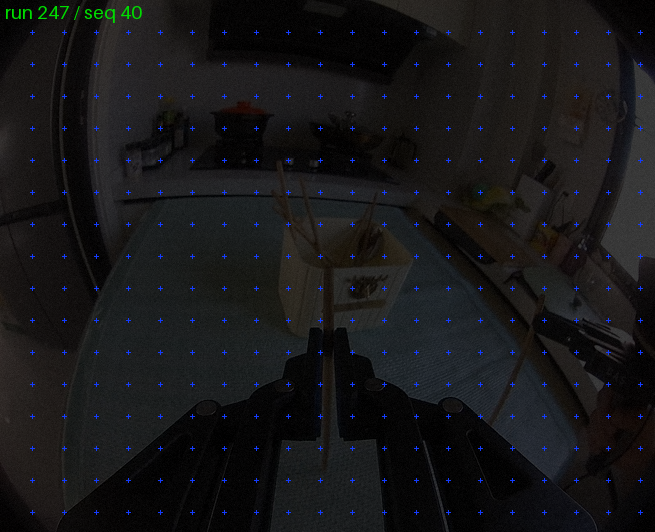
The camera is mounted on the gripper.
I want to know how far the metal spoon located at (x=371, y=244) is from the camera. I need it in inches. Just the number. 15.7
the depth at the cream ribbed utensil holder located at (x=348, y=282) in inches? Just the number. 11.8
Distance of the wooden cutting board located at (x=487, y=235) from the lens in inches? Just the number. 24.6
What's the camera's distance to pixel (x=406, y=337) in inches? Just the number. 15.0
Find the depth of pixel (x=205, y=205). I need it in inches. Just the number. 24.1
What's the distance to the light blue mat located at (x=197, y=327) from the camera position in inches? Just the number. 12.6
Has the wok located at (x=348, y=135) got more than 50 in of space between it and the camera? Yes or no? no
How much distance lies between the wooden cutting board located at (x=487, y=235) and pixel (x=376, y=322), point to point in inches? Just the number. 19.7
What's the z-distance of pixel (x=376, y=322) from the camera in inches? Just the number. 14.9
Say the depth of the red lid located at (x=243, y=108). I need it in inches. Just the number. 29.2
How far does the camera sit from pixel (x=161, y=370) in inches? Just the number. 10.0
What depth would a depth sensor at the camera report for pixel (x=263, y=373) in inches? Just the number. 11.5
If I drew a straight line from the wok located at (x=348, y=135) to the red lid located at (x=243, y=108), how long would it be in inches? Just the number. 15.7
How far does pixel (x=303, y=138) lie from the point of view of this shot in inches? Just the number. 44.8
